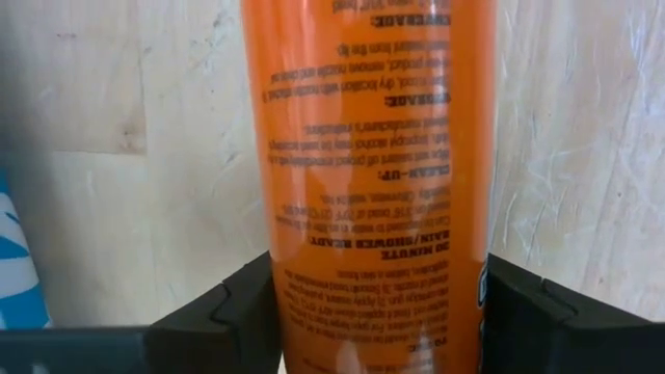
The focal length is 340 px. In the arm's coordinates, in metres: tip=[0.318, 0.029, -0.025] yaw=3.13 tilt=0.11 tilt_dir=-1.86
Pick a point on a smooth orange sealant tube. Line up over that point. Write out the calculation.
Smooth orange sealant tube: pixel (372, 68)
Where the gripper would land: (366, 249)
Offset right in the image ≈ -0.005 m
Offset up in the image ≈ 0.051 m
Image right, in the arm's axes = (cos(yaw), sin(yaw)) = (cos(3.13), sin(3.13)) = (-1.000, 0.012)
Image up, in the arm's axes = (-sin(yaw), cos(yaw)) = (-0.012, -1.000)
Move = offset right * image right + offset up * image up = -0.005 * (-1.000, 0.012) + 0.051 * (-0.012, -1.000) = (0.004, -0.051) m
Target = tip + move = (0.318, 0.029) + (0.004, -0.051) = (0.322, -0.022) m
Distance to move = sqrt(0.004^2 + (-0.051)^2) = 0.051 m
Lined up before moving (within 0.02 m)? 0.051 >= 0.02, so no
